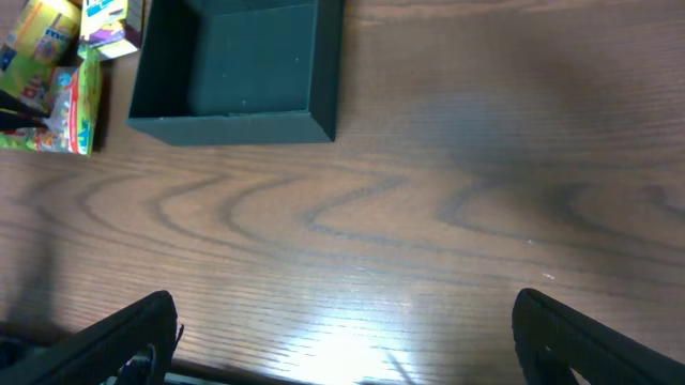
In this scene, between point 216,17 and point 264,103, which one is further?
point 216,17

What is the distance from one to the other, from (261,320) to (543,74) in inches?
14.55

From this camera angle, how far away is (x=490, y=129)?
336 mm

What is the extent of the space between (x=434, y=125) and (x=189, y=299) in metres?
0.32

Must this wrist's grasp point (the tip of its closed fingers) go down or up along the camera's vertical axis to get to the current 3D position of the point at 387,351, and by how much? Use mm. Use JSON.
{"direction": "down", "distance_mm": 112}

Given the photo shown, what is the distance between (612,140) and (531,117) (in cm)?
7.0

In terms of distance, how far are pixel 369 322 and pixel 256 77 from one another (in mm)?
301

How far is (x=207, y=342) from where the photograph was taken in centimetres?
35.9

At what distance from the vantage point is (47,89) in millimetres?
467

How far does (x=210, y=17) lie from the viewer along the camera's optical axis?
448mm

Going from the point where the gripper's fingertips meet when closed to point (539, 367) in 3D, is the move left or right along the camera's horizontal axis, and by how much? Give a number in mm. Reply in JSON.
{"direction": "right", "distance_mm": 47}

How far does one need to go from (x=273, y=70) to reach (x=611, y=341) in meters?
0.41

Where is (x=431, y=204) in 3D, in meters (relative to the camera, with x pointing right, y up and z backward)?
(0.089, -0.013, -0.334)

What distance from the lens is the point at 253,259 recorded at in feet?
1.20

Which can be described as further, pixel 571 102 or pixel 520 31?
pixel 520 31

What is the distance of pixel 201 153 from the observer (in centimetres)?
40.8

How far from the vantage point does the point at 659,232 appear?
0.29m

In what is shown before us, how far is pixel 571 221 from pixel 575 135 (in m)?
0.08

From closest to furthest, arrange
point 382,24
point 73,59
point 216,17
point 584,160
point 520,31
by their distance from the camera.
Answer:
point 584,160 → point 520,31 → point 382,24 → point 216,17 → point 73,59

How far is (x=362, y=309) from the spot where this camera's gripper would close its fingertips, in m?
0.25

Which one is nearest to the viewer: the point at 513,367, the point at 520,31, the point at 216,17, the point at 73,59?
the point at 513,367

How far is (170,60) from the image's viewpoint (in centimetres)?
40.2

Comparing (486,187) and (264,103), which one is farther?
(264,103)

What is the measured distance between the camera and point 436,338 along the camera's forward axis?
1.013 feet

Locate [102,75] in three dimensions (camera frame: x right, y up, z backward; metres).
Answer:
(-0.326, 0.159, -0.473)

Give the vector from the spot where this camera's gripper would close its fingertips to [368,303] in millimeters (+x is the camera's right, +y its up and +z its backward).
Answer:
(28, -72, -234)

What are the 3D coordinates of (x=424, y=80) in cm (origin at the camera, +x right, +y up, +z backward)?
(8.9, 11.5, -36.3)
